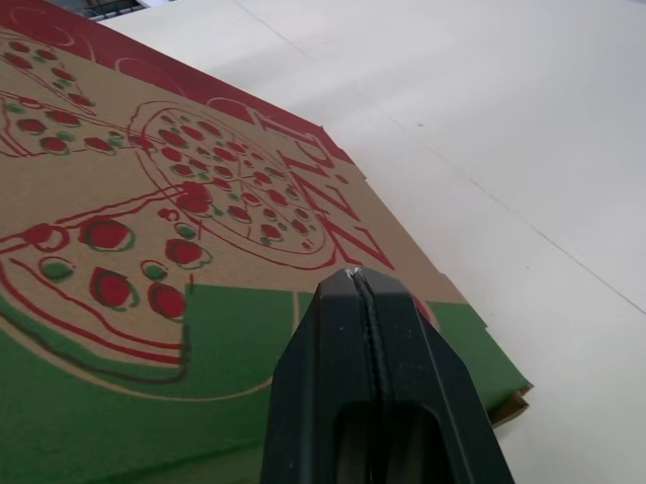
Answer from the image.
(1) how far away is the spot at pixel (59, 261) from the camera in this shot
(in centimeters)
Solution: 8.6 centimeters
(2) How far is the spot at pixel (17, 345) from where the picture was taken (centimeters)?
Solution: 7.8 centimeters
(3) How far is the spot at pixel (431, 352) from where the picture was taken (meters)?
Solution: 0.067 meters
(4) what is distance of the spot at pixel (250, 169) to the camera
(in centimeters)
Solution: 17.3 centimeters
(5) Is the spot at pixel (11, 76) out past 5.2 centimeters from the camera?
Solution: yes
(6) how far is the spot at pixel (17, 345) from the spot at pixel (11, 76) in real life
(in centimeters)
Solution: 9.4 centimeters
